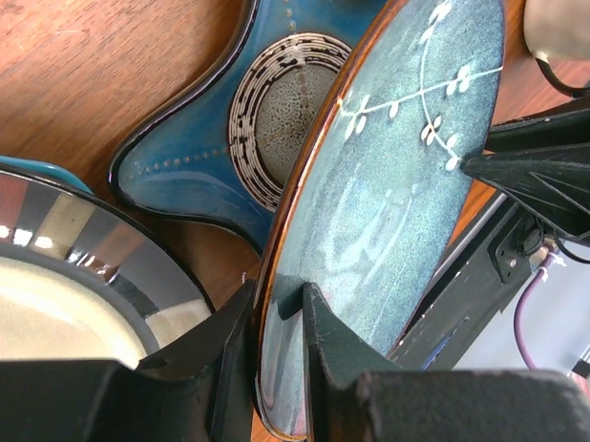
Along the viewing direction, how far away is the dark blue star-shaped plate at pixel (230, 118), in mm? -> 192 millimeters
From where the camera is, is the point at (511, 17) the more distant one compared to the point at (169, 356)? Write 1 for yes and 0 for no. -> 1
If I'm looking through this camera, how far away is the point at (179, 79), in mm? -> 181 millimeters
What's the depth to the point at (145, 354), in mm? -> 165 millimeters
From this vantage point, how far off is the point at (387, 322), in mm? -> 232 millimeters
How far is the point at (387, 322) located from the dark blue star-shaped plate at pixel (230, 118), in mm? -> 153 millimeters
Estimate the distance that separates the point at (511, 17) and the point at (84, 62). (Unit: mm) -> 315 millimeters
Compute the depth of the point at (84, 62) in camera coordinates. (Unit: mm) -> 160 millimeters
